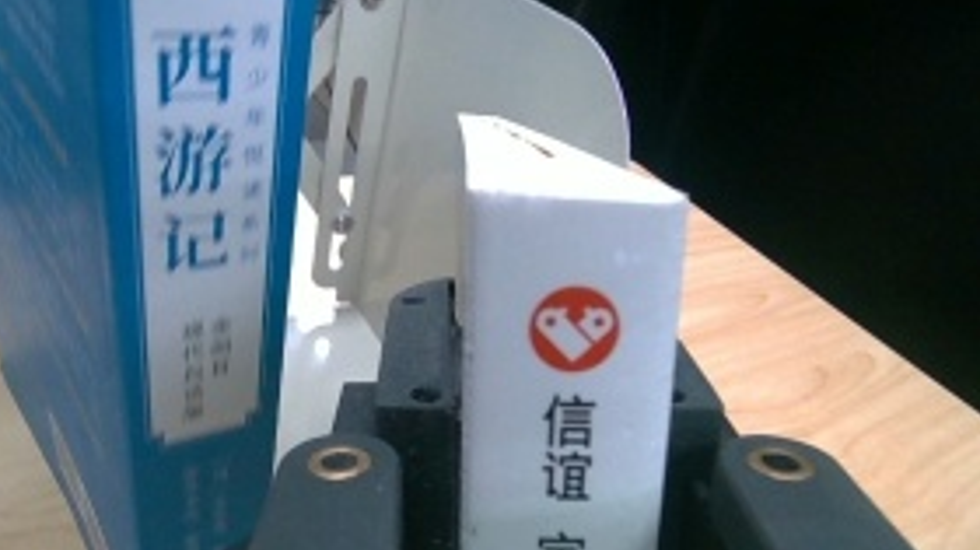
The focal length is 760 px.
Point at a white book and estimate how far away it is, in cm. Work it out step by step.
Position in the image: (575, 232)
Opposite edges: (463, 418), (666, 418)
Size in pixels = 666 - 463 = 203 px
Actual size ≈ 1.9 cm
Depth = focal length * actual size / size in pixels = 760 * 1.9 / 203 = 7.1 cm
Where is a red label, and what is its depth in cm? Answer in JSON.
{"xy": [575, 320], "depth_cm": 6.7}
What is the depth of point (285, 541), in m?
0.064
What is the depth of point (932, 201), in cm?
103.9
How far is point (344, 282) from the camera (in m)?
0.358
